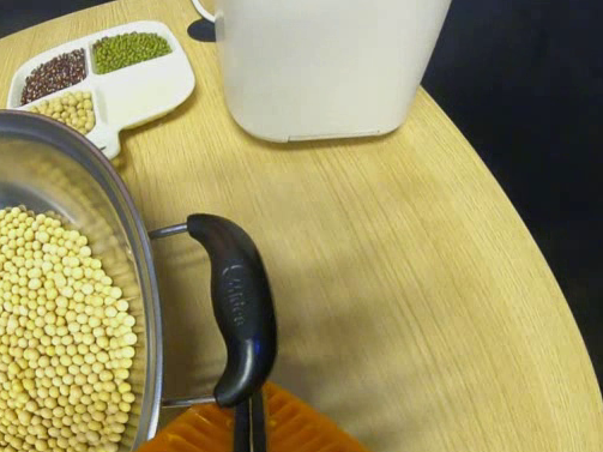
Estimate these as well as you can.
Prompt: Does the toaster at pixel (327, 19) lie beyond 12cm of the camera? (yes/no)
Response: yes

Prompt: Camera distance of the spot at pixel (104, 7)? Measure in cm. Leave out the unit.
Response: 36.5

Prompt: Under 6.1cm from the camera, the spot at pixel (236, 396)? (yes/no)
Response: no

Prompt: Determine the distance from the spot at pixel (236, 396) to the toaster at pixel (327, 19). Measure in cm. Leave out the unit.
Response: 18.2

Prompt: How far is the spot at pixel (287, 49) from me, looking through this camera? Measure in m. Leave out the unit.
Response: 0.173

